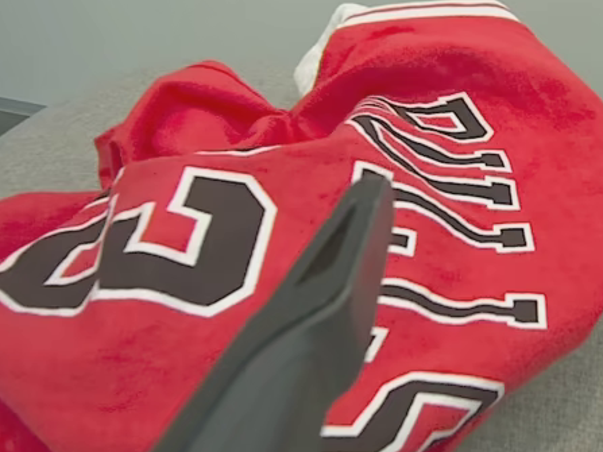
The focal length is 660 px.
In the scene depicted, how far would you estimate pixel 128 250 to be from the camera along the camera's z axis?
18.2 centimetres

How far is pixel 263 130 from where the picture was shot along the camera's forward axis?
0.823ft

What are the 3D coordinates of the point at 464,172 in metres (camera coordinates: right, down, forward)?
(0.053, -0.018, 0.216)

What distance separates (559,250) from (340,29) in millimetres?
146

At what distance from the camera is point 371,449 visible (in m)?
0.154

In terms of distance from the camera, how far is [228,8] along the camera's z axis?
791 mm

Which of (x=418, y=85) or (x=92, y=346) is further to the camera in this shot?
(x=418, y=85)

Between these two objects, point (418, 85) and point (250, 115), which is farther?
point (250, 115)

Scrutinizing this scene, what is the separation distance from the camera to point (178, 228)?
0.606 feet

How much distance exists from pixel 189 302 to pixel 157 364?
0.016 meters

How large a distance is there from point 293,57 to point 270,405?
0.750 metres

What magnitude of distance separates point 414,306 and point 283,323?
0.322 feet

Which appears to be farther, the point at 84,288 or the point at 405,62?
the point at 405,62

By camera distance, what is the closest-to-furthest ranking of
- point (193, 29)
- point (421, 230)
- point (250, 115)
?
point (421, 230), point (250, 115), point (193, 29)

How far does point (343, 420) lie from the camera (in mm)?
158

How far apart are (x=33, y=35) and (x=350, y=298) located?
0.940 metres

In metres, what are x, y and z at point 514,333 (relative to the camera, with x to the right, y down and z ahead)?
(0.056, 0.030, 0.171)

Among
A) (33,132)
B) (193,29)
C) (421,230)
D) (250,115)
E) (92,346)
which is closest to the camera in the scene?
(92,346)

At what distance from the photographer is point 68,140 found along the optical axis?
38.5 cm

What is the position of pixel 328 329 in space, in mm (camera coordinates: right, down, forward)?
(4, 12, 83)

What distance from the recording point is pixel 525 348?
0.169m

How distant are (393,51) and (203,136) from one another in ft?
0.250

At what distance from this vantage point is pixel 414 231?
0.187m
